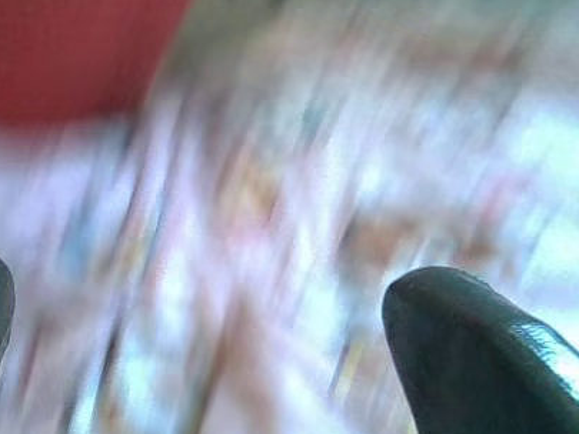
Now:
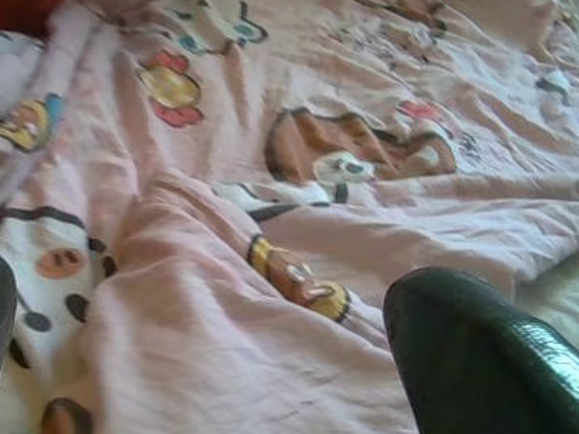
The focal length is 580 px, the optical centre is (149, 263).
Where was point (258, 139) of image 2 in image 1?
[328, 252]
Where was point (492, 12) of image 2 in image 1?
[553, 90]
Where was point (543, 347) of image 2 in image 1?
on the gripper
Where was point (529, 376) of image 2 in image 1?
on the gripper
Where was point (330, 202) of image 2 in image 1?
hidden
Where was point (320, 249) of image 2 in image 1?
hidden
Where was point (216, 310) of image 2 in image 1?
out of view
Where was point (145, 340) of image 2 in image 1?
out of view
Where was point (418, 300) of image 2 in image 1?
on the gripper
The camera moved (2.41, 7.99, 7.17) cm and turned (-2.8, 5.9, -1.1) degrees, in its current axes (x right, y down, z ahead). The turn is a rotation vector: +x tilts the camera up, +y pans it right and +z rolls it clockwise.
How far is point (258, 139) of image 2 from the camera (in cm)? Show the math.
Same point in image 1: (328, 252)
Lens distortion: small
With the camera's turn undone = (328, 252) rotated by (2.8, -5.9, 1.1) degrees = (265, 227)
Shift in y = 227 - 139 = 88 px
Pixels from centre = 227 - 263 = -36 px
Depth = (focal length * move down - pixels from centre * move ahead) / shift = (580 * 7.99 - (-36) * 7.17) / 88 = (4634.2 - (-258.12)) / 88 = 4892.32 / 88 = 55.6 cm
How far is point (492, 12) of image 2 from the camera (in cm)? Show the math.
Same point in image 1: (553, 90)
Lens distortion: too large to triangulate
Depth by eye ≈ 87.5 cm
